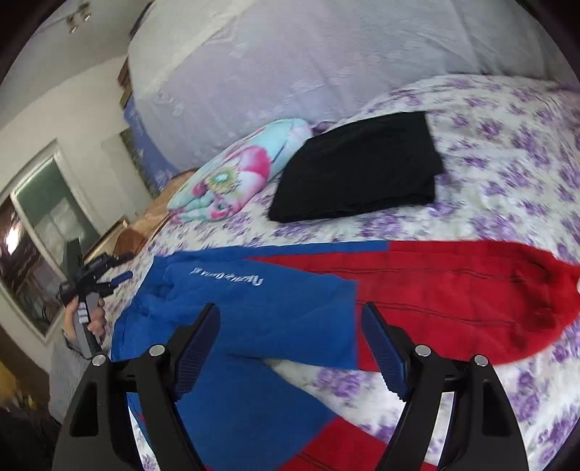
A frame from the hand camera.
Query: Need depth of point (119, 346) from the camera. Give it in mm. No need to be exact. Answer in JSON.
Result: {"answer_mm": 262}
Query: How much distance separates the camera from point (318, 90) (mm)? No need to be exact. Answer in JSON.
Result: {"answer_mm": 569}
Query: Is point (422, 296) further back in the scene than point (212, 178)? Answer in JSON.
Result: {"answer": false}
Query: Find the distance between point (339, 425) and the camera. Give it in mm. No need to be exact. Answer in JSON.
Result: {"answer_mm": 116}
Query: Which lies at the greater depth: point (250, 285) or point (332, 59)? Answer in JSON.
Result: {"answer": "point (332, 59)"}
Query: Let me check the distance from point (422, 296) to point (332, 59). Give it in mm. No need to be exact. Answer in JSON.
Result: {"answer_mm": 659}
